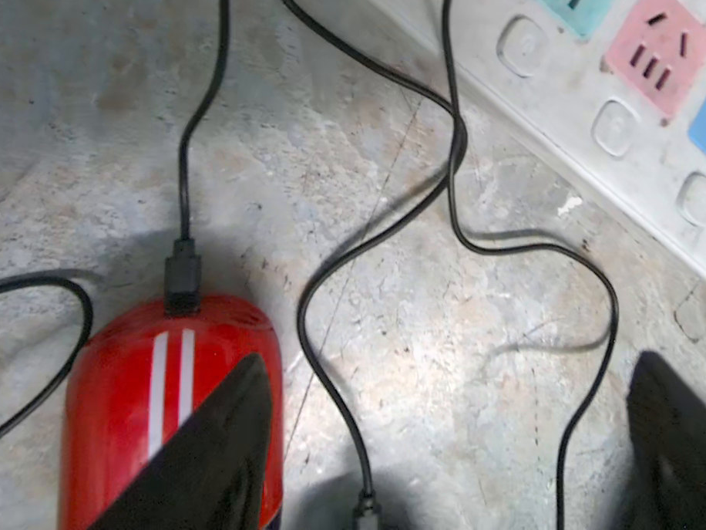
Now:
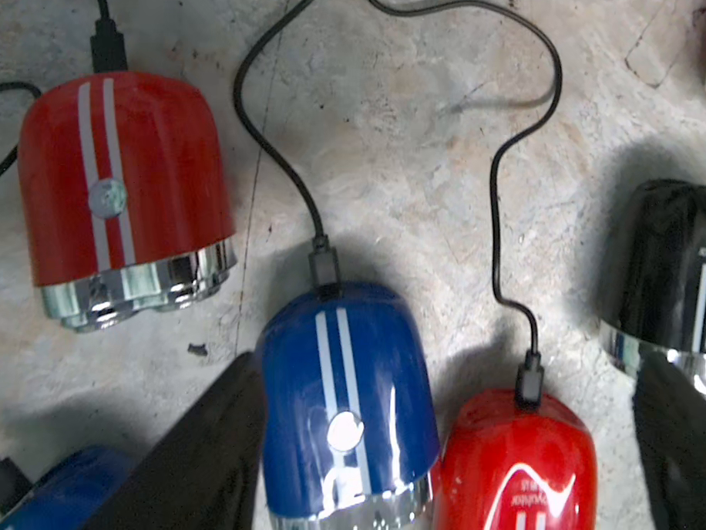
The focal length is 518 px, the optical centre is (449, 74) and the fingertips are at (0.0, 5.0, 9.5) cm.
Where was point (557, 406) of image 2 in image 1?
out of view
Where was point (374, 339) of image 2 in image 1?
out of view
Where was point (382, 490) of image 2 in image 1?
out of view
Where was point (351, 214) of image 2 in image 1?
[392, 450]
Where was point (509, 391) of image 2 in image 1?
out of view
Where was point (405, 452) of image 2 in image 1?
out of view
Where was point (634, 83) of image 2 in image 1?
[678, 336]
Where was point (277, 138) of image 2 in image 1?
[332, 362]
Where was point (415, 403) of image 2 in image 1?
out of view
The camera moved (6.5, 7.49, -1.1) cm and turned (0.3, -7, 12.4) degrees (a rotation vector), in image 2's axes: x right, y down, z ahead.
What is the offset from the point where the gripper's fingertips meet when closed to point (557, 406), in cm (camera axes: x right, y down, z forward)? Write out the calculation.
Match in image 1: out of view, so can't triangulate
Depth ≈ 18.9 cm
Right of the camera ≈ 3.9 cm
Down from the camera ≈ 11.3 cm
Offset = (right, down, depth) − fingertips = (3.9, 11.3, 18.9) − (0.0, 5.0, 9.5) = (3.9, 6.3, 9.4) cm
Between the fingers? no
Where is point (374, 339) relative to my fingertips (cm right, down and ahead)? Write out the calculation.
Match in image 1: out of view, so can't triangulate
Depth ≈ 16.4 cm
Right of the camera ≈ -2.4 cm
Down from the camera ≈ 7.8 cm
Offset = (right, down, depth) − fingertips = (-2.4, 7.8, 16.4) − (0.0, 5.0, 9.5) = (-2.4, 2.8, 6.9) cm
Between the fingers? no
